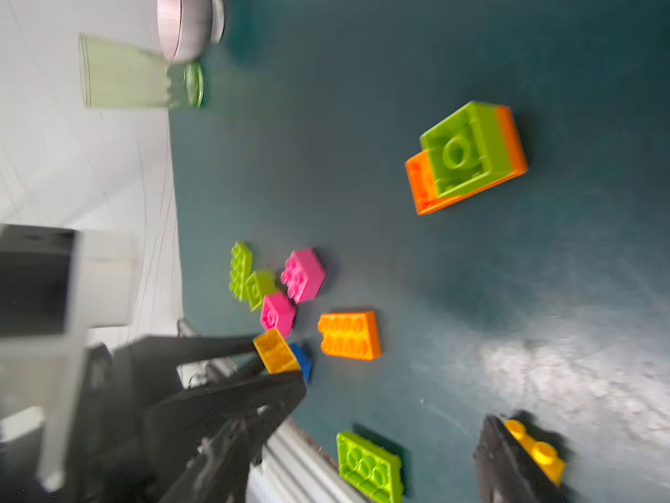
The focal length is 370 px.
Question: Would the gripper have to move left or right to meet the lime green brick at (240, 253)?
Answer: left

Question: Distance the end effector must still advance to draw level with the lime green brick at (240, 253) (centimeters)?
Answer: around 33.6 centimeters

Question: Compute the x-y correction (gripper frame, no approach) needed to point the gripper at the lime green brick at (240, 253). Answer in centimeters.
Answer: left by 14.6 centimeters; down by 14.4 centimeters

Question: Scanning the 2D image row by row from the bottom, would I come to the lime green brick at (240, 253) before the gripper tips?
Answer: no

